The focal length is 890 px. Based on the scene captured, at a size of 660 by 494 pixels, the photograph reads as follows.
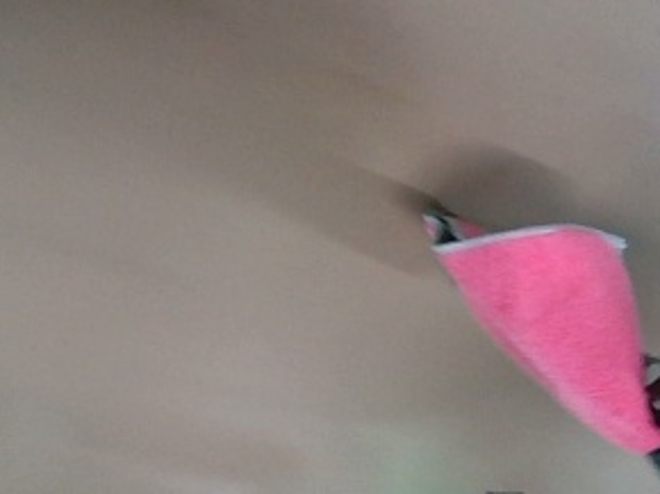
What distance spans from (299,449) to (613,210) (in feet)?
1.057

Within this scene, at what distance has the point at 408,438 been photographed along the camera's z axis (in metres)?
0.773

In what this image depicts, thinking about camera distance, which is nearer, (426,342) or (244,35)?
(244,35)

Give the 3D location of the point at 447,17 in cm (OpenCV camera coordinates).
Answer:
(6.7, -13.2, 50.2)

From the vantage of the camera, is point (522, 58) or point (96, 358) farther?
point (96, 358)

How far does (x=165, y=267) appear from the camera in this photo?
1.951 ft

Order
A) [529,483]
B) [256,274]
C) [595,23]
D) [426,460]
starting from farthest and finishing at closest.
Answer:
[529,483]
[426,460]
[256,274]
[595,23]

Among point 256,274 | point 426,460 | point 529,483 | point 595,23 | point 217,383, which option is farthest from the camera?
point 529,483

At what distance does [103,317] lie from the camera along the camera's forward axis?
61.5 centimetres

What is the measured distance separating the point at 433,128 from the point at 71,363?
309 millimetres

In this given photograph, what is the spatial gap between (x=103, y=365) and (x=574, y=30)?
397 millimetres

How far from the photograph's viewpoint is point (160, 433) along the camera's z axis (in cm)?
70.6

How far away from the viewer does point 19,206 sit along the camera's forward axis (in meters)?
0.538

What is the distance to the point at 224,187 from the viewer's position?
559 mm

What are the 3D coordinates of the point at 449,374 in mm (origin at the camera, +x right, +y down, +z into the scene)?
(95, 101, 723)

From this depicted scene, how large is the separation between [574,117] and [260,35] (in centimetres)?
21.3

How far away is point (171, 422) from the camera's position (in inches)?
27.61

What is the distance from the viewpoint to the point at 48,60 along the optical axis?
0.475 metres

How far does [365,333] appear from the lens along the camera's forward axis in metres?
0.675

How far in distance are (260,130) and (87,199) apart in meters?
0.117

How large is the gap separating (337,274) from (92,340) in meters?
0.181

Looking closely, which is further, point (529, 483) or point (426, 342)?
point (529, 483)

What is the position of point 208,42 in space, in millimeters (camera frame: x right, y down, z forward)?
(-69, -116, 488)
